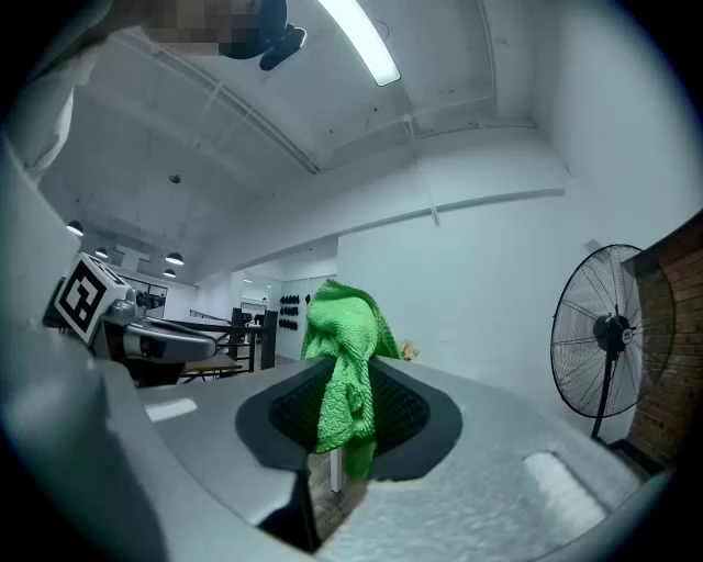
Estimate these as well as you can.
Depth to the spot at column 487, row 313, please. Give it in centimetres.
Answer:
Approx. 99.0 cm.
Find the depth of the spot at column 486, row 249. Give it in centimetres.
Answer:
Approx. 108.8 cm.
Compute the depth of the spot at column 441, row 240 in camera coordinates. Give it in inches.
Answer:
Approx. 50.6 in.
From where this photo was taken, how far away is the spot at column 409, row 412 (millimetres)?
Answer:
Approx. 63 mm.
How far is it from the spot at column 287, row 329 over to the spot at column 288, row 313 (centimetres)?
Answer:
Approx. 49.8 cm.
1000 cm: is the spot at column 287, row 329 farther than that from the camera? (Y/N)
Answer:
N.
